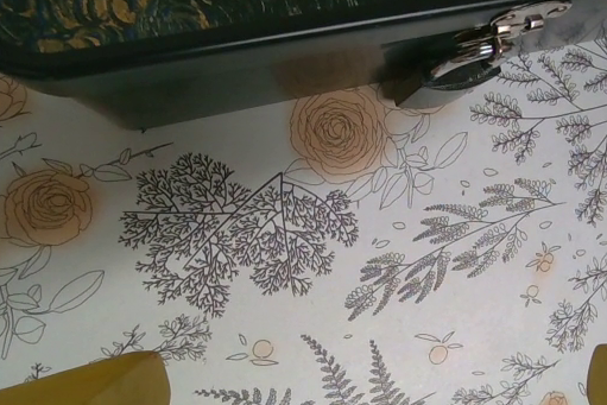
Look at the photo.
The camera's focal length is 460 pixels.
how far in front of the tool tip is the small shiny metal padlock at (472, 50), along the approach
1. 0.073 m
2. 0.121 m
1

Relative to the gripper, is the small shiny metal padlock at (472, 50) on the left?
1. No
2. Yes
1

